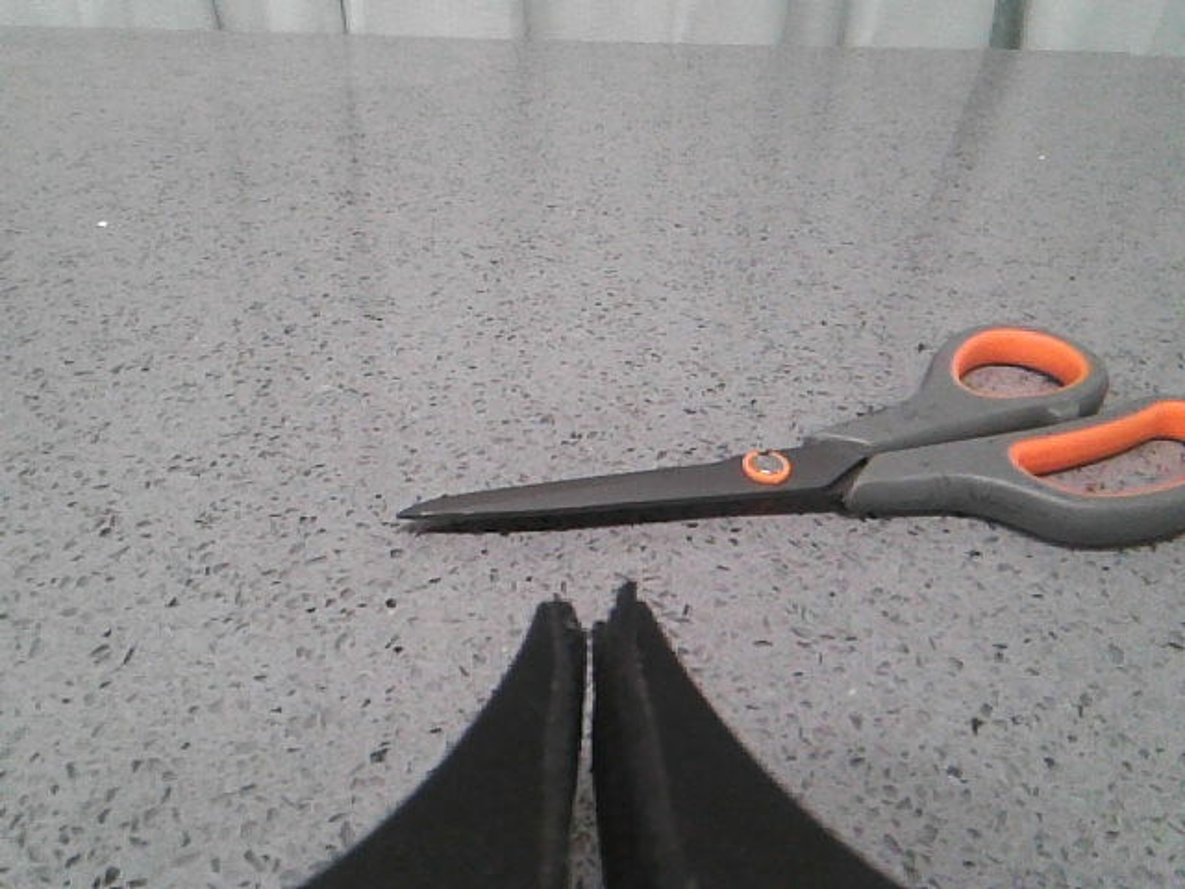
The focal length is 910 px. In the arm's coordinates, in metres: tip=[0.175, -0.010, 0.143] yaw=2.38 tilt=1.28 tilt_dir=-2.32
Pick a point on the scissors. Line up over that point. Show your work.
Scissors: at (873, 469)
Going straight down, the gripper lands at: (592, 847)
Gap right in the image ≈ 0.064 m
Gap up in the image ≈ 0.085 m
Image right, in the arm's axes = (cos(yaw), sin(yaw)) = (cos(2.38), sin(2.38)) = (-0.724, 0.690)
Image up, in the arm's axes = (-sin(yaw), cos(yaw)) = (-0.690, -0.724)
Move = gap right × image right + gap up × image up = 0.064 × (-0.724, 0.690) + 0.085 × (-0.690, -0.724) = (-0.105, -0.017) m
New position = tip + move = (0.175, -0.010) + (-0.105, -0.017) = (0.070, -0.027) m
Distance to move = √((-0.105)² + (-0.017)²) = 0.106 m
Lined up before moving (within 0.02 m)? 0.106 ≥ 0.02, so no
